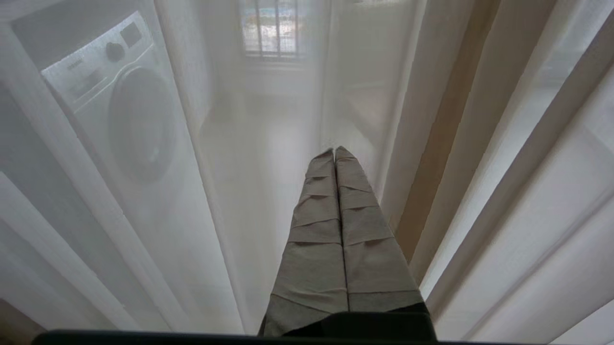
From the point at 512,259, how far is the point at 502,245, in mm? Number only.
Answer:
57
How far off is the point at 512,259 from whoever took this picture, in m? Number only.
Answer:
0.543
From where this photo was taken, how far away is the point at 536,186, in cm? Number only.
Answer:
41.6
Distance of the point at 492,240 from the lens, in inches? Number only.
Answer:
19.8
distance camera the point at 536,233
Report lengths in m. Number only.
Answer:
0.489
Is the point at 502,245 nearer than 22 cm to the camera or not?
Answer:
no
